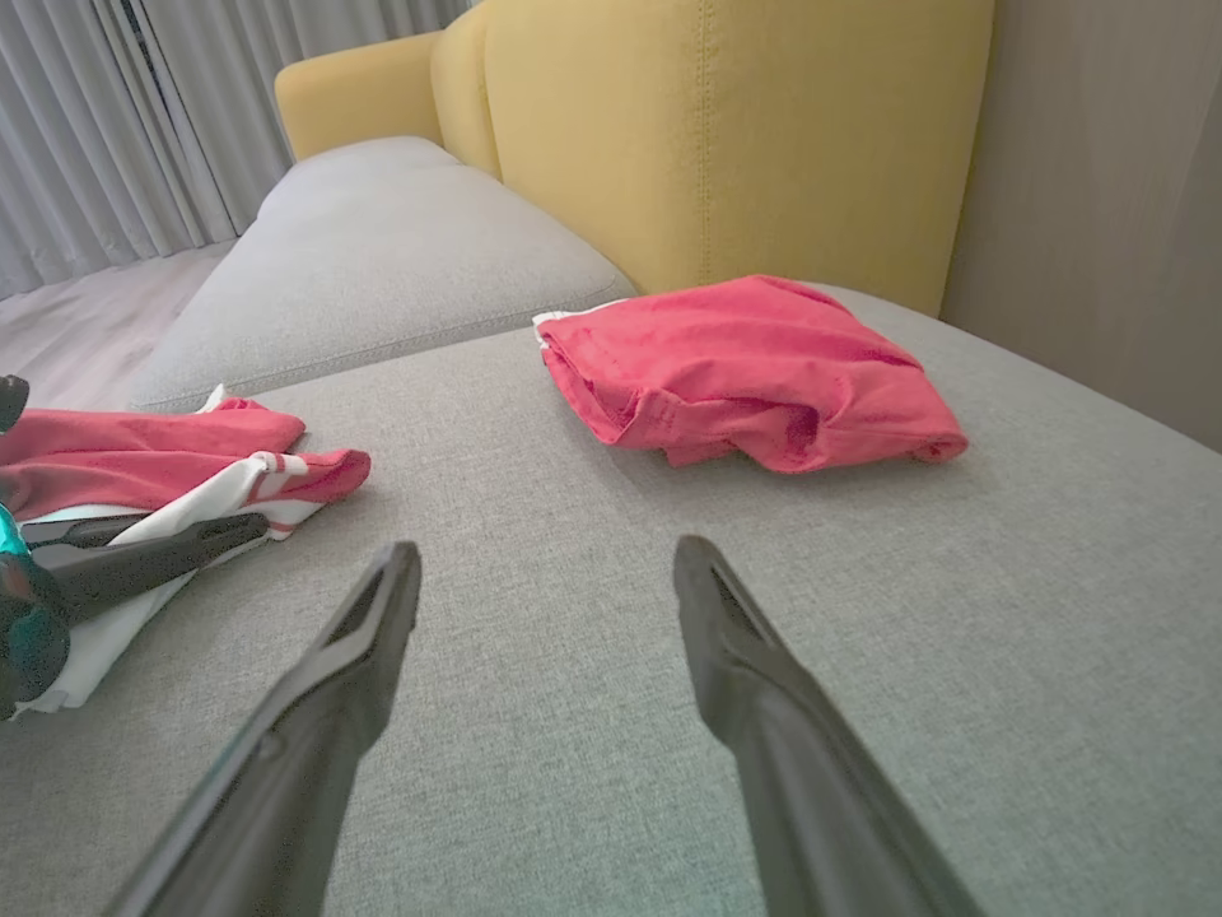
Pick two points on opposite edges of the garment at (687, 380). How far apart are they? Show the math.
Actual size ≈ 16.3 cm
Edge pixels: (560, 390), (918, 363)
Size in the image = √((918 - 560)² + (390 - 363)²) = 359 px
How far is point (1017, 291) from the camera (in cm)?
60.7
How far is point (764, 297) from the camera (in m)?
0.311
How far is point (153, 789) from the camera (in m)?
0.189
